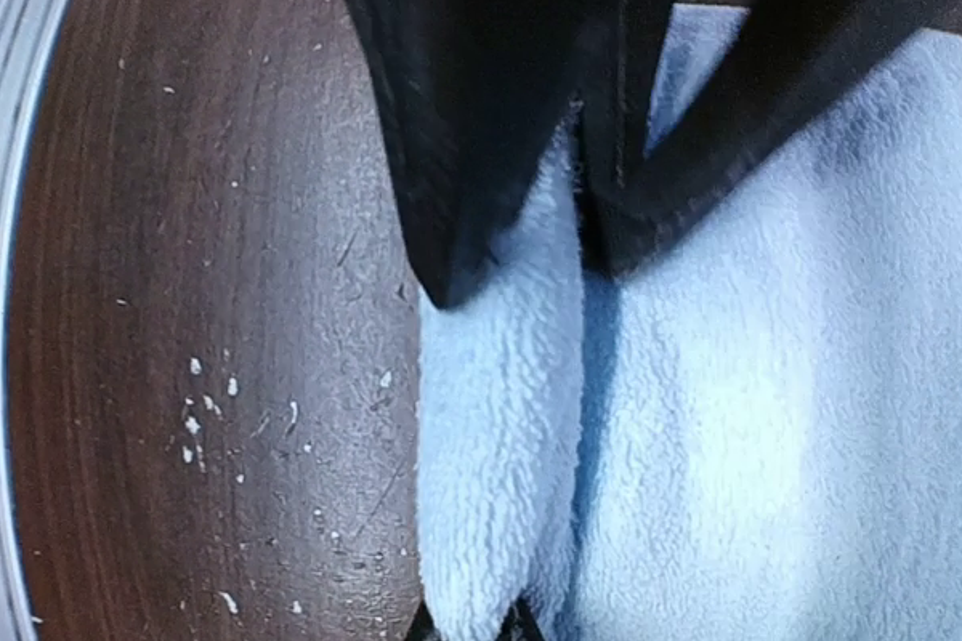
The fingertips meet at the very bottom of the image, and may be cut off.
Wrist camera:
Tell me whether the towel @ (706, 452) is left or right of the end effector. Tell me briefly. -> Easy: right.
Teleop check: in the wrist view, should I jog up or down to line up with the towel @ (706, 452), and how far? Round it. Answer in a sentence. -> Jog 3cm up.
